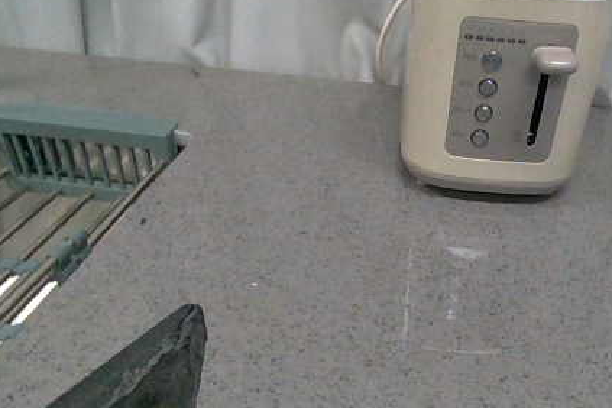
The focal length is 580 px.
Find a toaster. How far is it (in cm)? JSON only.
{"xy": [512, 9], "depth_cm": 40.1}
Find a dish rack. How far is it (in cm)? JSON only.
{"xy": [15, 233], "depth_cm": 57.1}
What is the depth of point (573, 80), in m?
0.429
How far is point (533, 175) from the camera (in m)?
0.475
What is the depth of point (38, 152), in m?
0.612
